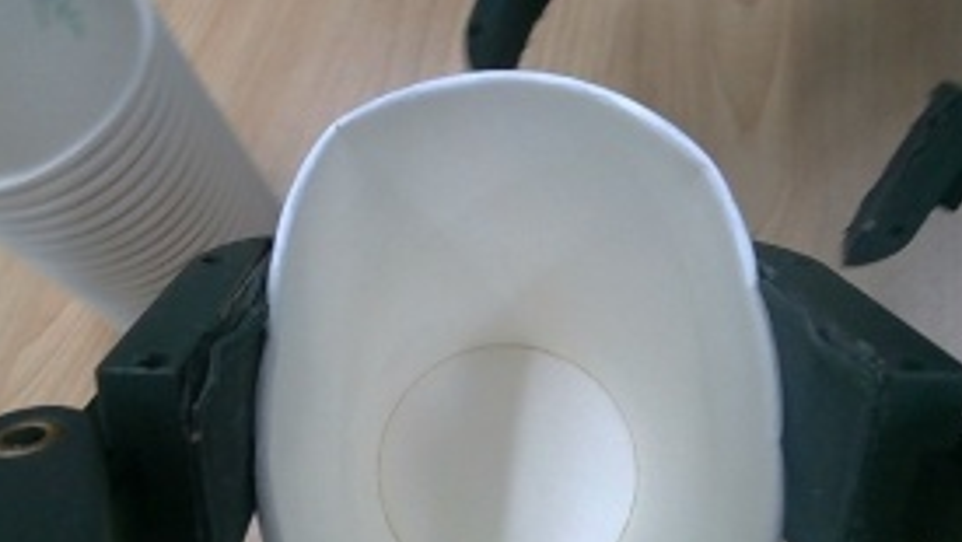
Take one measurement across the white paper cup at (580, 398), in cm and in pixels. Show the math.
Physical size: about 6.1 cm
Edges: (264, 398), (778, 398)
Apparent size = 778 - 264 = 514 px
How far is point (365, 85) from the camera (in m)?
0.29
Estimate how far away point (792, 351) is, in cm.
8.7
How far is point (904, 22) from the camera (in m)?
0.27
